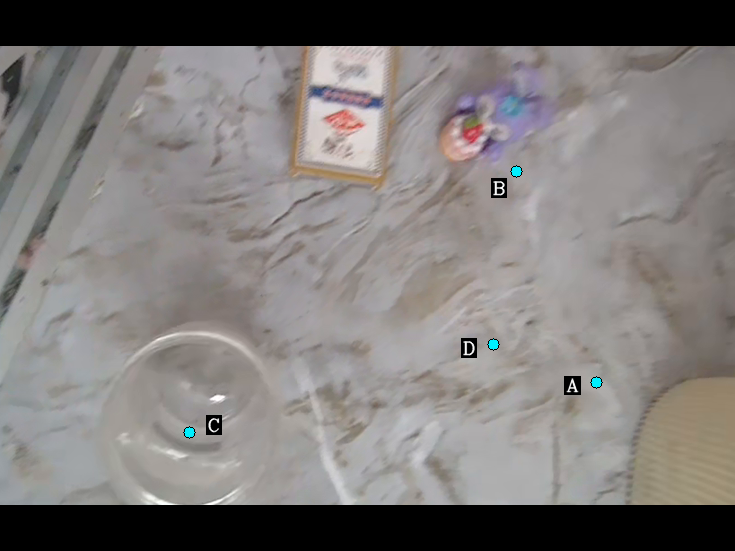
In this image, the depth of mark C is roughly 362 mm.
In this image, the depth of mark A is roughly 425 mm.
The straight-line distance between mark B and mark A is 146 mm.
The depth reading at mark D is 408 mm.
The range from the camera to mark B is 416 mm.
